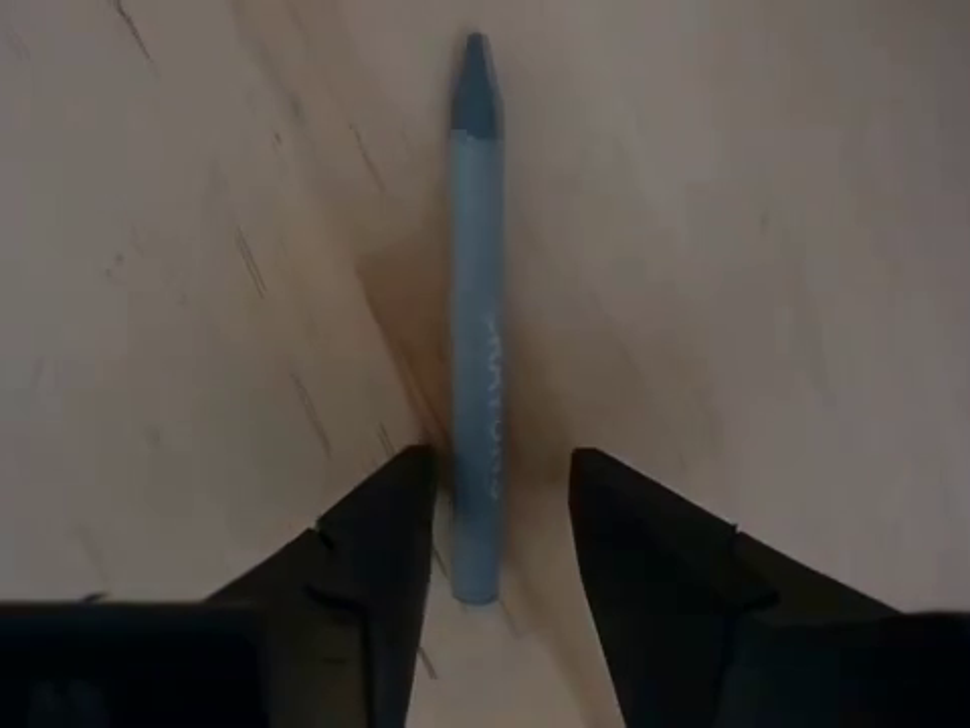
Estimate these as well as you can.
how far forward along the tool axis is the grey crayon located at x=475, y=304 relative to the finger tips ~5 mm.
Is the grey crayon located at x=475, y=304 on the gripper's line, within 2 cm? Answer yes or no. No.
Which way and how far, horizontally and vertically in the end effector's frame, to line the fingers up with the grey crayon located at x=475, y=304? Left by 7 mm, up by 30 mm.
